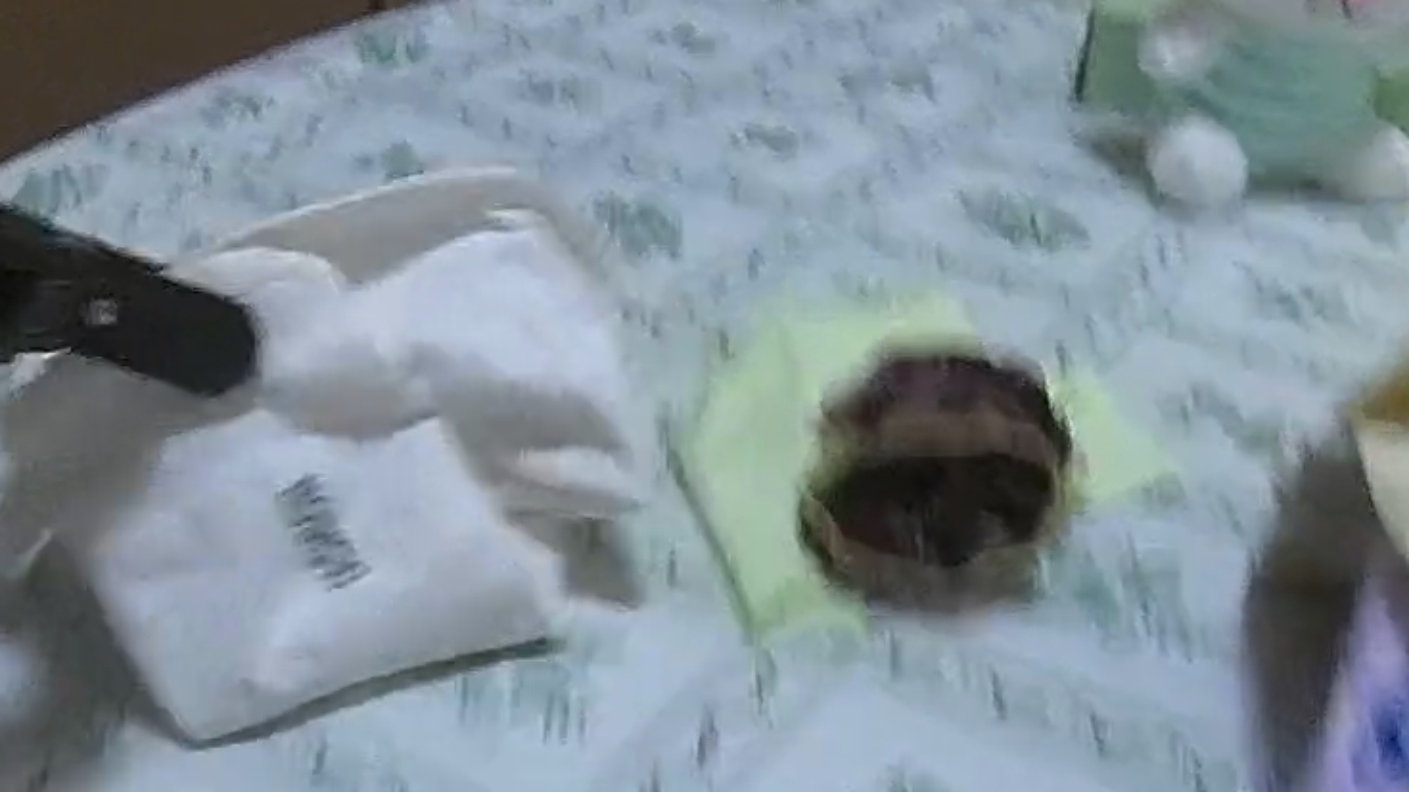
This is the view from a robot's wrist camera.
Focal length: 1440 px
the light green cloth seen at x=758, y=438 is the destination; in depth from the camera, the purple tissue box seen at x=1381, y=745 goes farther
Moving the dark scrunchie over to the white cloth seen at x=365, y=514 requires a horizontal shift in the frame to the left.
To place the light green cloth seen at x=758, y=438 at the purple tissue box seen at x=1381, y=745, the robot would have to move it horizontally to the right in the image.
